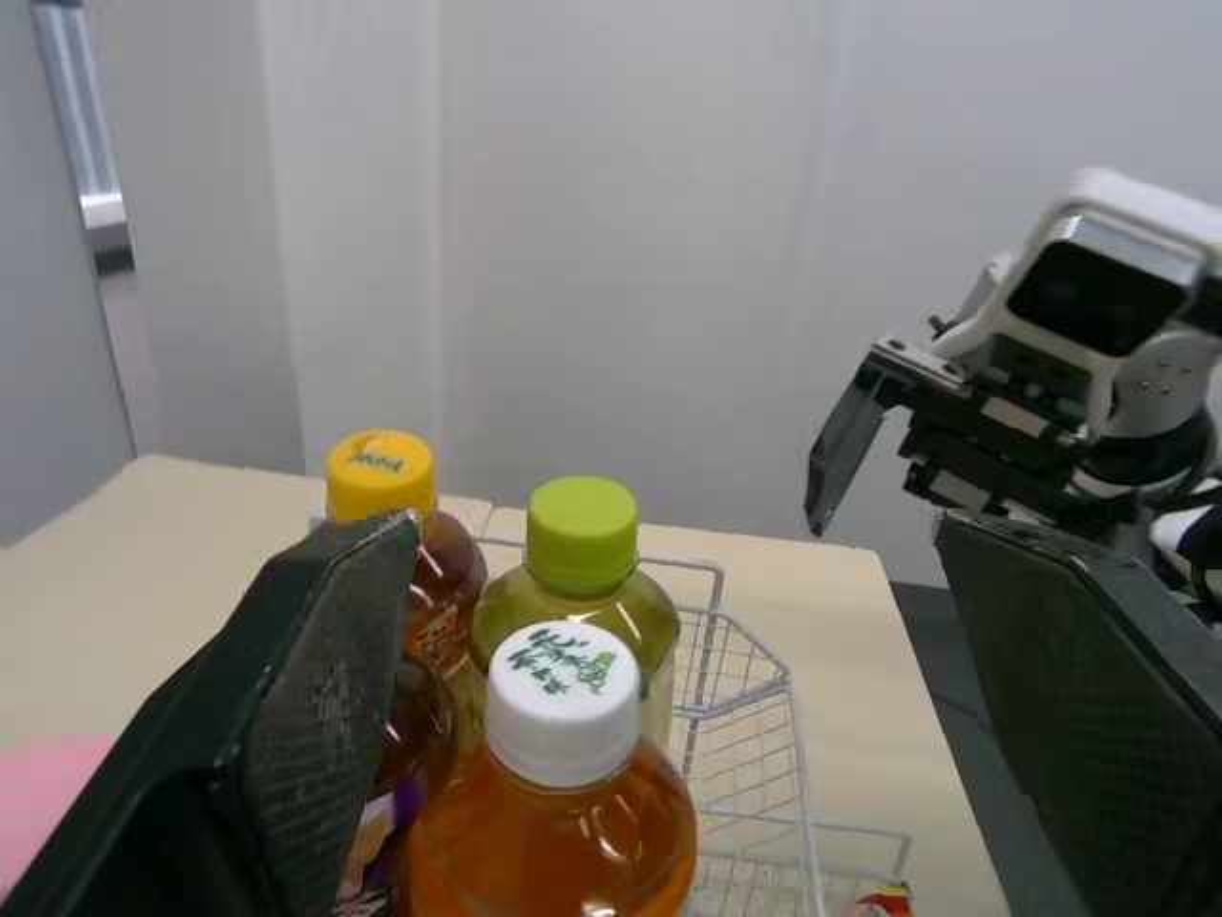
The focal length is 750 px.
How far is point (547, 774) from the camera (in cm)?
14.2
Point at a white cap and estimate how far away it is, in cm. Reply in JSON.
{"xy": [562, 721], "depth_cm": 13.7}
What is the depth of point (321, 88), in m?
0.829
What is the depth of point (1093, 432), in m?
0.223
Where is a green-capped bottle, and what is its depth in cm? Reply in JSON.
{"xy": [579, 574], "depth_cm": 19.2}
